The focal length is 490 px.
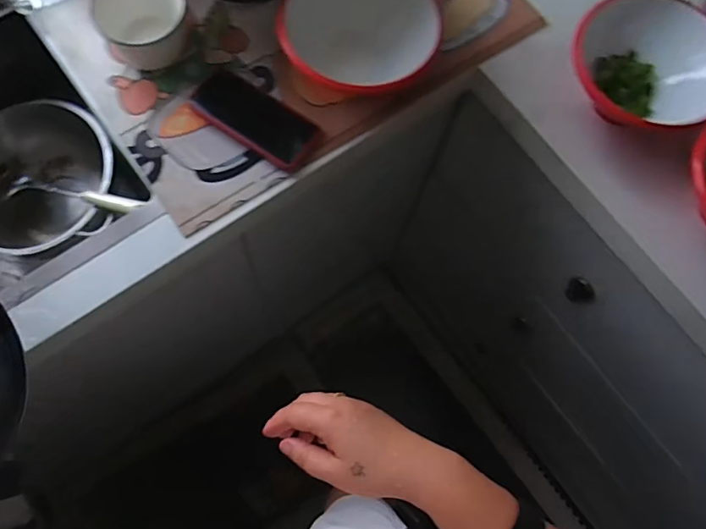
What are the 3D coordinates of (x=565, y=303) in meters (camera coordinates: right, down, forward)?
(0.369, 0.075, 0.880)

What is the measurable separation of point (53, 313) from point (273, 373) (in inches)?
34.43

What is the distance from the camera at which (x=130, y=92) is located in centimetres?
67.1

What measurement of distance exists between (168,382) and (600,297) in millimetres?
1031

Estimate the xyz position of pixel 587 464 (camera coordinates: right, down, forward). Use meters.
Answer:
(0.550, 0.478, 1.137)

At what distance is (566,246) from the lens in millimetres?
796

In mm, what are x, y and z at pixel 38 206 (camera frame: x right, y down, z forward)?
(-514, -91, 782)

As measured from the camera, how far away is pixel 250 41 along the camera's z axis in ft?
2.318

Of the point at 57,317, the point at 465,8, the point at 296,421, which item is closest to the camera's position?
the point at 296,421

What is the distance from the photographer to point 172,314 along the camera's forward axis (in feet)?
4.107

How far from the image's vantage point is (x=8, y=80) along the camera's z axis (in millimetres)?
719

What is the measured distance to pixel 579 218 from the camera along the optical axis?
0.745 metres

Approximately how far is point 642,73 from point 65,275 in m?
0.780

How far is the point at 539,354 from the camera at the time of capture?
3.464ft

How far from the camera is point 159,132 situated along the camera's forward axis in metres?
0.641

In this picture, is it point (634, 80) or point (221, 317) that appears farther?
point (221, 317)

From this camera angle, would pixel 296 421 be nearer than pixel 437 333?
Yes

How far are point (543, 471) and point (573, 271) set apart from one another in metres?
0.745

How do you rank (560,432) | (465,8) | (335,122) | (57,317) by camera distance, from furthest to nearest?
(560,432), (465,8), (335,122), (57,317)

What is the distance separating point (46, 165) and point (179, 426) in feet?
2.495

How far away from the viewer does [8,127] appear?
75.5 cm

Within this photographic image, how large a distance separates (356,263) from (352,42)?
82.5cm

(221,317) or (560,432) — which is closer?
(560,432)
